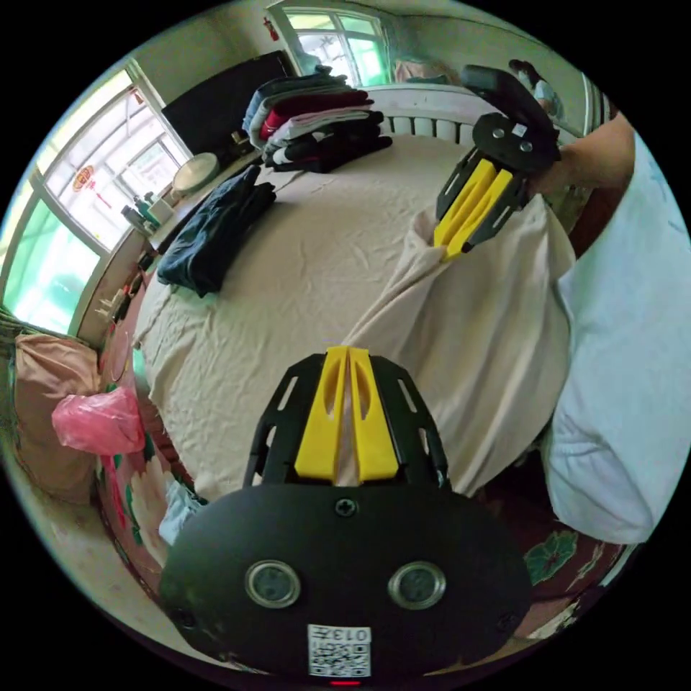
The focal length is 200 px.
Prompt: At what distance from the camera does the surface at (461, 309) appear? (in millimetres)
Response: about 228 mm

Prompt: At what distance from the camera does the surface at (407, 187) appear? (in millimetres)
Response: about 352 mm

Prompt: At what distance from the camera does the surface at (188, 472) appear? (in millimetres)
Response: about 244 mm

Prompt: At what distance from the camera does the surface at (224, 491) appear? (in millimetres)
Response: about 225 mm

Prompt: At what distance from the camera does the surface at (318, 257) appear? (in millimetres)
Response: about 323 mm

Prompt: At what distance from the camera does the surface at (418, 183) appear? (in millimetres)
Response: about 352 mm

